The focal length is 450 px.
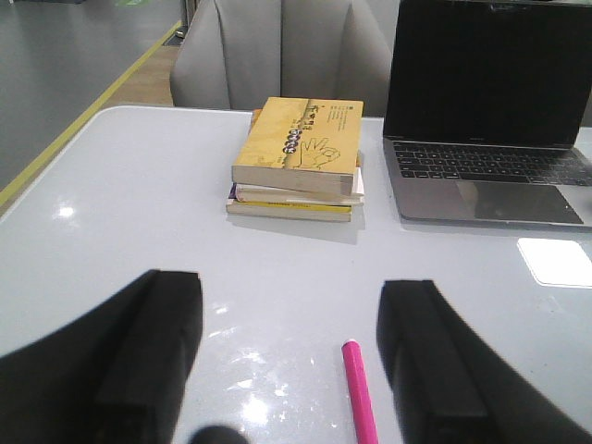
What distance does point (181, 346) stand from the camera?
87mm

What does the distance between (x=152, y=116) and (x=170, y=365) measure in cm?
75.5

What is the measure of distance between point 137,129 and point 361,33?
1.708 ft

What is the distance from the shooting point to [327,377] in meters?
0.38

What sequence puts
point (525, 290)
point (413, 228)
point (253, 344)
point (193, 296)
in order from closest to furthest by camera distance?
point (193, 296)
point (253, 344)
point (525, 290)
point (413, 228)

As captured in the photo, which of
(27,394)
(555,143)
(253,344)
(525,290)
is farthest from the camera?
(555,143)

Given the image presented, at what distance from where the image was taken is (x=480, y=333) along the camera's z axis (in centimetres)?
42.6

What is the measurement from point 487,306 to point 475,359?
413mm

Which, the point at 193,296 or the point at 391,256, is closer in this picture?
the point at 193,296

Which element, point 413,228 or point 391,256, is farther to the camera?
point 413,228

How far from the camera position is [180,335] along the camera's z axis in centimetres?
8.7

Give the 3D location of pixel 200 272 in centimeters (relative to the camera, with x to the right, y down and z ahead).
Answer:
(-10.2, 7.5, 47.8)

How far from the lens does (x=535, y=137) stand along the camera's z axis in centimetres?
71.6

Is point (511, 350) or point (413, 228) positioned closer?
point (511, 350)

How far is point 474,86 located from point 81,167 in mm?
581

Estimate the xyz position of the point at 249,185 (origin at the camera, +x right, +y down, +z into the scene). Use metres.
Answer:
(-0.057, -0.019, 0.547)

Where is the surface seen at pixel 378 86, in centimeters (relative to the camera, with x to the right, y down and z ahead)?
(17.1, -24.0, 95.1)

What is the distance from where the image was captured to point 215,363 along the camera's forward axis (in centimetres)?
38.9

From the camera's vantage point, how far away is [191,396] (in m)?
0.36

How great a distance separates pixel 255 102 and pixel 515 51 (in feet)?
1.88

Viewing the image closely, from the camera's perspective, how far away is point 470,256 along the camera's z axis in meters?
0.51

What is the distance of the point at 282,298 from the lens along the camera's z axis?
45.2 centimetres

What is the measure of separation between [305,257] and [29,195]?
0.36 metres
